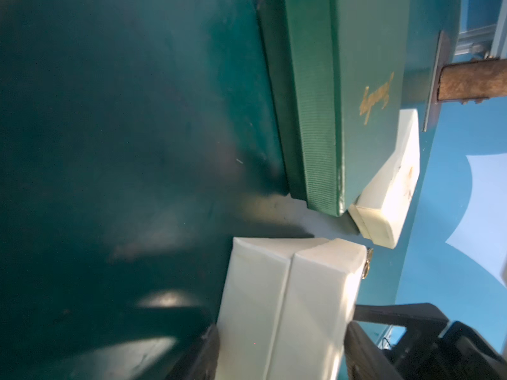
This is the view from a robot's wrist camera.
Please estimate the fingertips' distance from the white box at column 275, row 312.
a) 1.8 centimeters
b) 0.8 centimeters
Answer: a)
